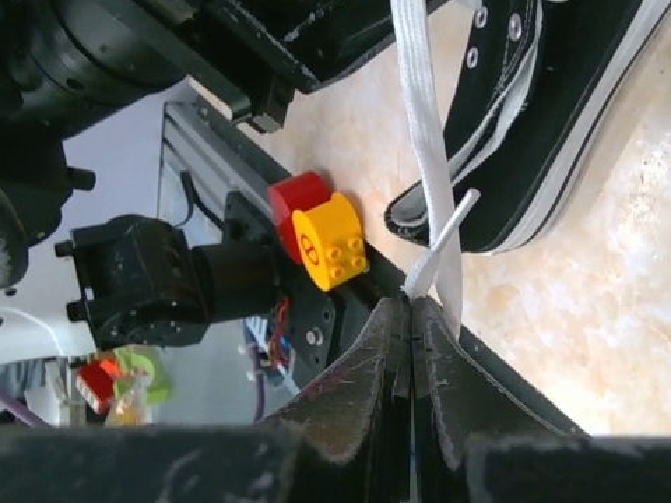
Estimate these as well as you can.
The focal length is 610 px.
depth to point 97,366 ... 0.968 metres
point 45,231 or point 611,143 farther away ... point 45,231
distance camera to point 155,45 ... 0.190 metres
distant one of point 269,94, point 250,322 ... point 250,322
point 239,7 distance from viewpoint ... 0.187 metres
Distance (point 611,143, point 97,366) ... 0.891 metres
